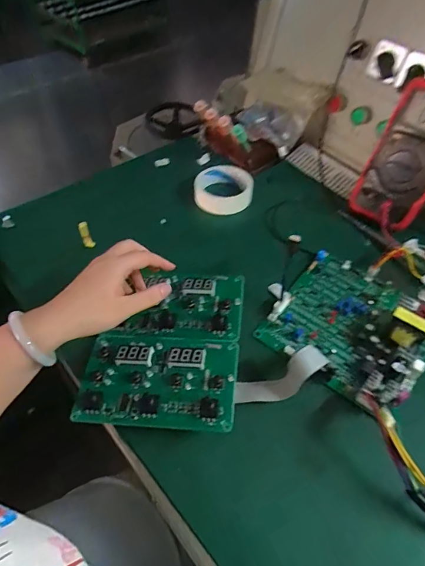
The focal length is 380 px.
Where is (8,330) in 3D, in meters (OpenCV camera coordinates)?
(-0.193, 0.045, 0.364)

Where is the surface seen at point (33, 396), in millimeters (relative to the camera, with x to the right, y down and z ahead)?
(-404, 257, 870)

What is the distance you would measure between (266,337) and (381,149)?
33.1 centimetres

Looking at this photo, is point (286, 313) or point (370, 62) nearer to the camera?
point (286, 313)

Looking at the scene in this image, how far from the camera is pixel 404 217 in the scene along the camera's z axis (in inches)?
22.14

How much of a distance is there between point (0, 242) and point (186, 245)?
27.4 cm

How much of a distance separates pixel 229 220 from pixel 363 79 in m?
0.306

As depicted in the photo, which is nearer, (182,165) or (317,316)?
(317,316)

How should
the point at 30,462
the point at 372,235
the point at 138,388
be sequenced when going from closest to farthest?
the point at 138,388 → the point at 372,235 → the point at 30,462

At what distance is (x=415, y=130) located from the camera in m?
0.530

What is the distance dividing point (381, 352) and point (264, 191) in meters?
0.321

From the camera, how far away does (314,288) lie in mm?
518

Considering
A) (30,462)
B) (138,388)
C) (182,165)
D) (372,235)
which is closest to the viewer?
(138,388)

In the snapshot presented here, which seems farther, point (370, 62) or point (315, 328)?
point (370, 62)

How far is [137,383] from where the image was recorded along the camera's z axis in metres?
0.409

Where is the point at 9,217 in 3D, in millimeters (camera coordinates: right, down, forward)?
(-303, -98, 573)

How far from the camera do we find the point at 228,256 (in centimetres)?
58.3

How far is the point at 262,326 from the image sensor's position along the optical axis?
48.1 centimetres

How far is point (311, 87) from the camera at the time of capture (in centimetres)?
62.6

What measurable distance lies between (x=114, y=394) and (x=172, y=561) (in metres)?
0.277

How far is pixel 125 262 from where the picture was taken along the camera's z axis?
0.397m

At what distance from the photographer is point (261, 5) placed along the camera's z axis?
68.7cm

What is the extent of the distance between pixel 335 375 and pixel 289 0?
642 millimetres
